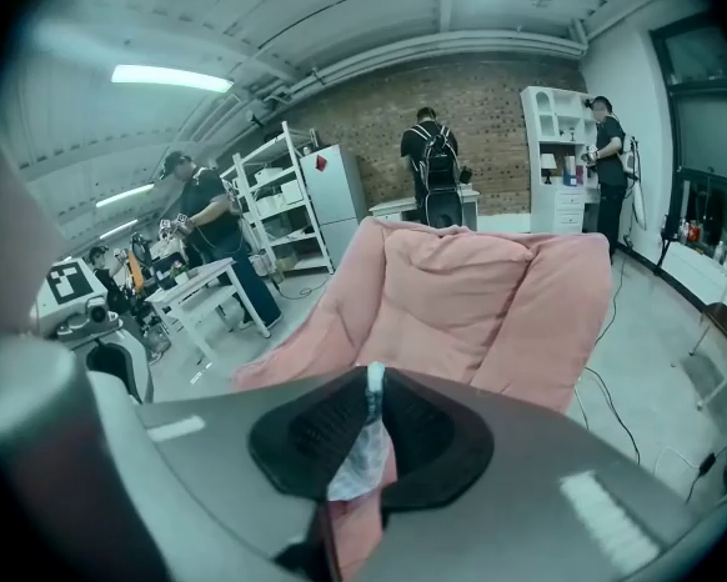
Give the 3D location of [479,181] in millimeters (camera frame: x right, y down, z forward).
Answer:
(1452, -1373, 1872)

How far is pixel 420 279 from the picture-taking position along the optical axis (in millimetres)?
419

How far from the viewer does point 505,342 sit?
0.245 meters

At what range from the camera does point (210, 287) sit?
63.07 inches

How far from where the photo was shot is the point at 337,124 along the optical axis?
1.993m

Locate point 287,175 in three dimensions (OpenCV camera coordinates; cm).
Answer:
(-99.9, -145.8, 207.6)

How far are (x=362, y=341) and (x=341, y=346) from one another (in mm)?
72

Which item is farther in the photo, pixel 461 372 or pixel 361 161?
pixel 361 161

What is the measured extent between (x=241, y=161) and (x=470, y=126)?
3.078 metres

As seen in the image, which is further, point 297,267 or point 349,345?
point 297,267

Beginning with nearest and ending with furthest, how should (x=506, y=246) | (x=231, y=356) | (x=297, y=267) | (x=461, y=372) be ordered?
(x=506, y=246), (x=461, y=372), (x=231, y=356), (x=297, y=267)

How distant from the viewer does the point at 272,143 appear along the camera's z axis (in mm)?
1792

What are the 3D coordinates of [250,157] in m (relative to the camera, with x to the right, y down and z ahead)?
(-1.583, -1.759, 1.998)

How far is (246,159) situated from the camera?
201.9 centimetres

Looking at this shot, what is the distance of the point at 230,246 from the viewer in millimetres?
1430

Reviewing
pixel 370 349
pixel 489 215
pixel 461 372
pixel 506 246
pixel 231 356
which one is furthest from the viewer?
pixel 489 215

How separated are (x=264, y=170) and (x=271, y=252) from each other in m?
1.196

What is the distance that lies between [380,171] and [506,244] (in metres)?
2.460

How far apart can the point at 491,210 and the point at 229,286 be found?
3.079m

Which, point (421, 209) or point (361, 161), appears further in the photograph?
point (361, 161)

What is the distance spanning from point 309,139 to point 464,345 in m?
2.992

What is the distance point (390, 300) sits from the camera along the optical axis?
0.539 meters

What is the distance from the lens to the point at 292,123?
6.948ft
